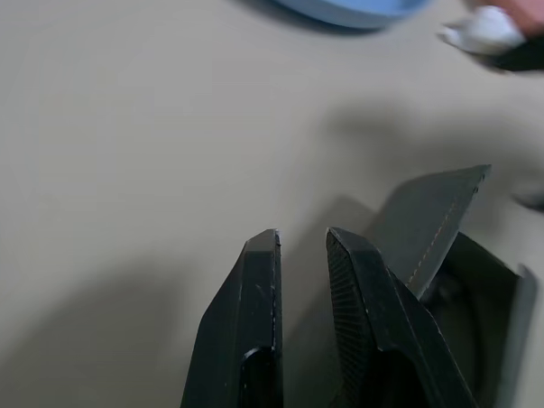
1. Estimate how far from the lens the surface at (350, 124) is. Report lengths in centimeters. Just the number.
21.1
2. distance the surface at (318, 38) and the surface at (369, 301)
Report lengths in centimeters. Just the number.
22.1
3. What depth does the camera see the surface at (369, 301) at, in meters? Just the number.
0.066
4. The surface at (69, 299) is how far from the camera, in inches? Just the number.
4.8
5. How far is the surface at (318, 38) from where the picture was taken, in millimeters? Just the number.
243
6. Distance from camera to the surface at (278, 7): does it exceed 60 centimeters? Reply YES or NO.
NO
